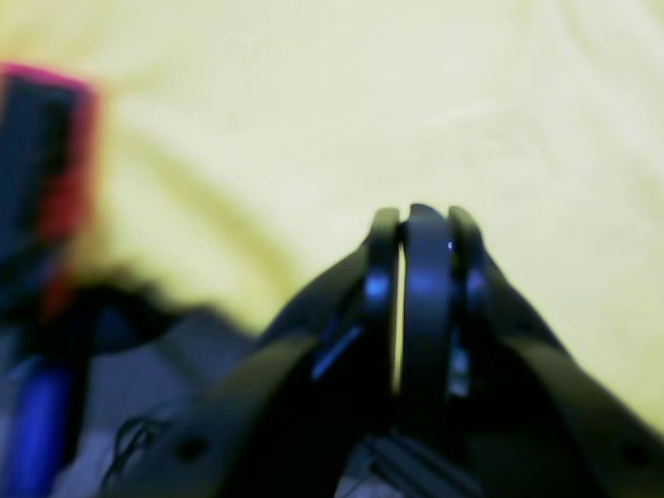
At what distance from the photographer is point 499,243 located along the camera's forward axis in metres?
0.249

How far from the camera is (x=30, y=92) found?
0.659 feet

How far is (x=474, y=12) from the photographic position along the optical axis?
0.253 meters

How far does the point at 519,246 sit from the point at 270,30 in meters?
0.150

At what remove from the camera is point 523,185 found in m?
0.254

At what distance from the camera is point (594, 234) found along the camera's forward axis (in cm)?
25.9

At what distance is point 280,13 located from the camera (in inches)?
9.44

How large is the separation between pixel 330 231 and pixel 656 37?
21.2cm

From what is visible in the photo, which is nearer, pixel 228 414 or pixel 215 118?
pixel 228 414

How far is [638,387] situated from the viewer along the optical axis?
0.258 metres

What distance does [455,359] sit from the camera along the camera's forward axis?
92 millimetres

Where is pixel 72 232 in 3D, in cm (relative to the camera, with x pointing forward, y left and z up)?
(22.2, 9.7, 0.6)

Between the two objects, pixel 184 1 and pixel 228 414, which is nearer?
pixel 228 414

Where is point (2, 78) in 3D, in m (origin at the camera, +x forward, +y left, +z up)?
(0.202, 0.109, 0.057)

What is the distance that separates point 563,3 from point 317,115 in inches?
5.58

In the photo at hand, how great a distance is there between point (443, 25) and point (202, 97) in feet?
0.379

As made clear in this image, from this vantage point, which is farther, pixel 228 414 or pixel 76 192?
pixel 76 192

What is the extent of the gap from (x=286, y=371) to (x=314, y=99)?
18.3 centimetres

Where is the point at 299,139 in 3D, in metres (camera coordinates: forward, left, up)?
(0.238, 0.013, 0.047)

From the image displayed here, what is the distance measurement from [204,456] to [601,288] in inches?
9.83

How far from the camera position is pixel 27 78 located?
0.666ft
